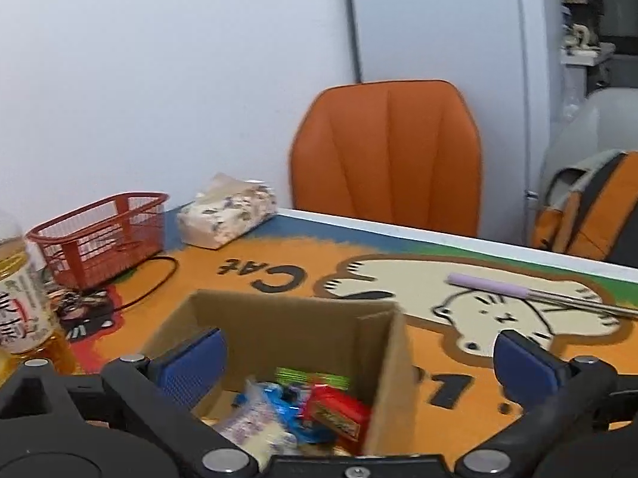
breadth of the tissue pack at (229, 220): 8.8 cm
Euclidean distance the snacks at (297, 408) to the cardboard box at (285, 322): 6.0 cm
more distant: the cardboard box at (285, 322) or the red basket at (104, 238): the red basket
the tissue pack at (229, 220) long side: 15.2 cm
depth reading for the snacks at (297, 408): 28.0 cm
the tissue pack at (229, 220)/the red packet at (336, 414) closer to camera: the red packet
